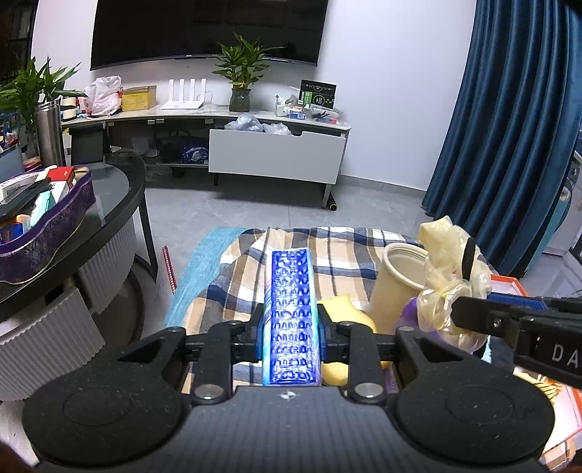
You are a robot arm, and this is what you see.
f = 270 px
How far is the blue tissue pack at column 291, row 312 from where the picture was taken? Report lengths in millimetres.
119 millimeters
Give the depth of the plaid blanket at column 342, row 250 relative to the camera. Report lengths in millimetres.
485 millimeters
Find the depth of the spot at column 178, row 211. Report lengths in millimetres.
1253 millimeters
For this photo, is the spot at column 508, row 246 or the spot at column 127, row 309 closer to the camera?
the spot at column 127, row 309
